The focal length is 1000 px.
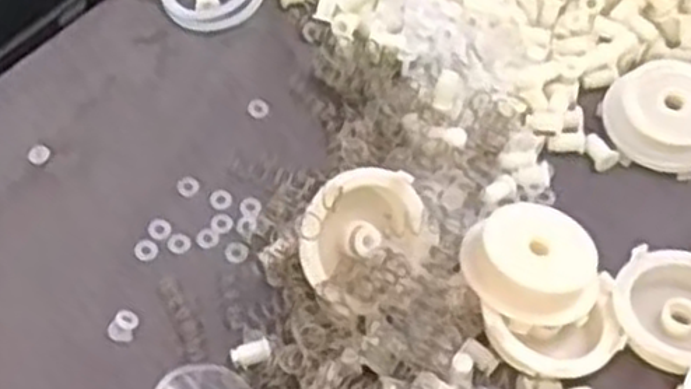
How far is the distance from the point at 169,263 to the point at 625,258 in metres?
0.18

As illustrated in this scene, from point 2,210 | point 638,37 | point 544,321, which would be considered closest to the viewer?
point 544,321

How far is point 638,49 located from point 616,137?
0.05 m

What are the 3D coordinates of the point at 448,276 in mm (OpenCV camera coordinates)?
(39, 32, 384)

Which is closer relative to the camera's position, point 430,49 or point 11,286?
point 11,286

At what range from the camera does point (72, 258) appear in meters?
0.41

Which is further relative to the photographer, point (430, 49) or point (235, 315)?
point (430, 49)

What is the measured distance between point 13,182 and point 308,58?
14.4cm

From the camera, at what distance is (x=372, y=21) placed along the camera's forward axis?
1.517 feet

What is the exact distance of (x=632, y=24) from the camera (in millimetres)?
475

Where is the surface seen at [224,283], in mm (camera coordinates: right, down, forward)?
(-49, 36, 399)

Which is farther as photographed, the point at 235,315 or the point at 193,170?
the point at 193,170

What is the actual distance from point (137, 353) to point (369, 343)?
0.09 m

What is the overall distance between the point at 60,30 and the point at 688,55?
296 mm

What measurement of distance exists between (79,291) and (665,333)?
232 mm

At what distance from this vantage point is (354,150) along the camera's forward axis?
40.2 centimetres

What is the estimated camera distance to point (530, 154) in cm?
43.4

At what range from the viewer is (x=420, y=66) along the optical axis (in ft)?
1.45

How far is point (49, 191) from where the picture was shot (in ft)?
1.40

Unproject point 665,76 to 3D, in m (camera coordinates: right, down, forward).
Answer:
(0.140, -0.052, 0.444)

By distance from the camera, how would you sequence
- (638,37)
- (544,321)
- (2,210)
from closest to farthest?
1. (544,321)
2. (2,210)
3. (638,37)

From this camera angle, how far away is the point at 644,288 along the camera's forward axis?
404mm

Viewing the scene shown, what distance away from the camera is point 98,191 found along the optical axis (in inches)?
16.74
